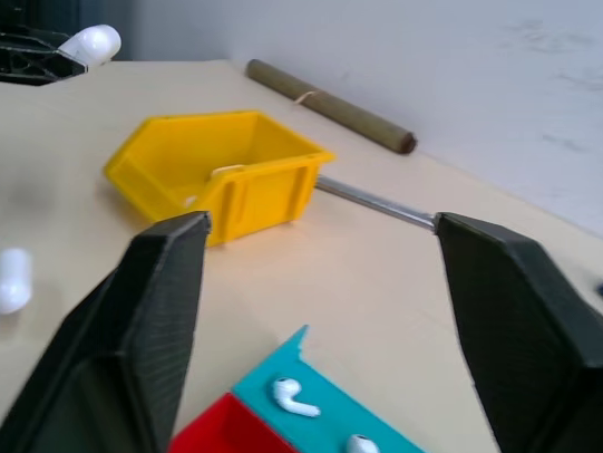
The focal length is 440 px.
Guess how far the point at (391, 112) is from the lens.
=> 30.1 in
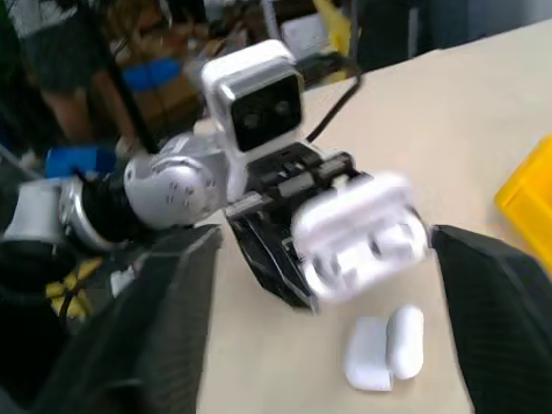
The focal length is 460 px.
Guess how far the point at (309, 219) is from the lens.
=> 6.9 in
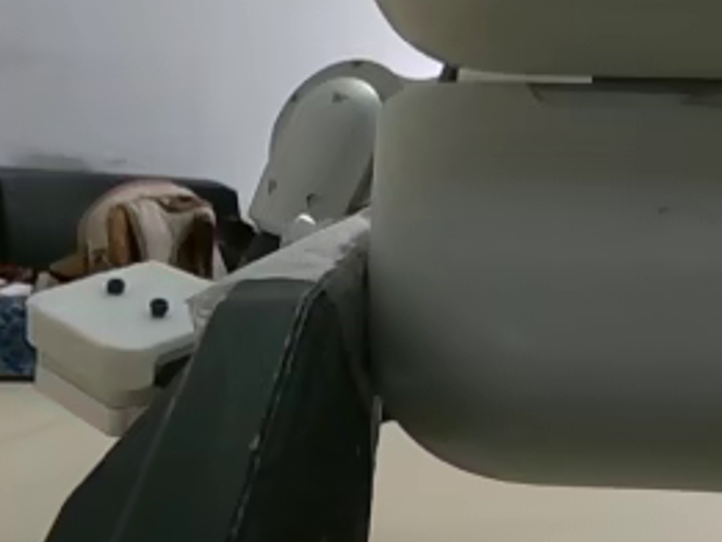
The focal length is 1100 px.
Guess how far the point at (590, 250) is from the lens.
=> 3.3 in
